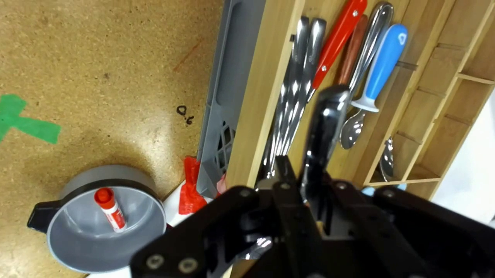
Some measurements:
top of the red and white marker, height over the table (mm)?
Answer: 74mm.
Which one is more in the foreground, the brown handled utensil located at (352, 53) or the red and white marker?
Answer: The brown handled utensil.
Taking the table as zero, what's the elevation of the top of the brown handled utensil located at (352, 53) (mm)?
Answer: 141mm.
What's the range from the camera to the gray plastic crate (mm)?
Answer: 304mm.
